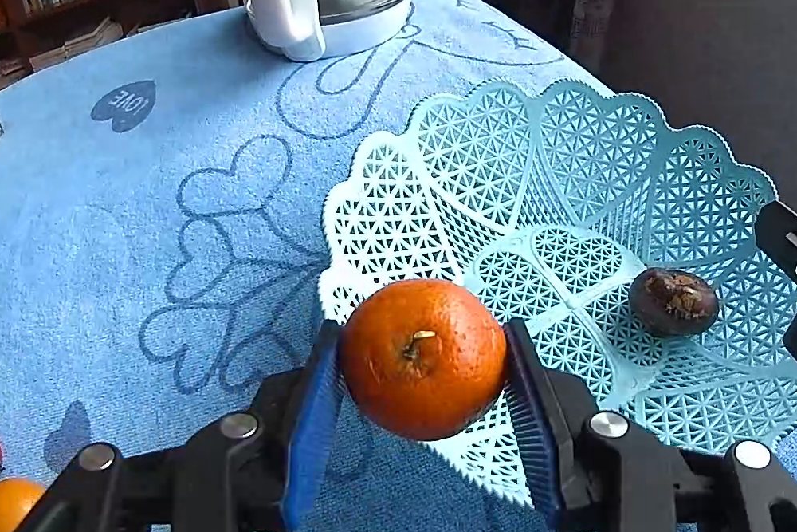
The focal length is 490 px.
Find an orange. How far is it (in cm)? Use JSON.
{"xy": [421, 351], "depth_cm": 9.9}
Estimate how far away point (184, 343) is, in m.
0.202
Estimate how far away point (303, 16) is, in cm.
33.2
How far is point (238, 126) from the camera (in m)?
0.312
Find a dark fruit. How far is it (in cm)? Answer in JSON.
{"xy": [669, 301], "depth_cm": 18.3}
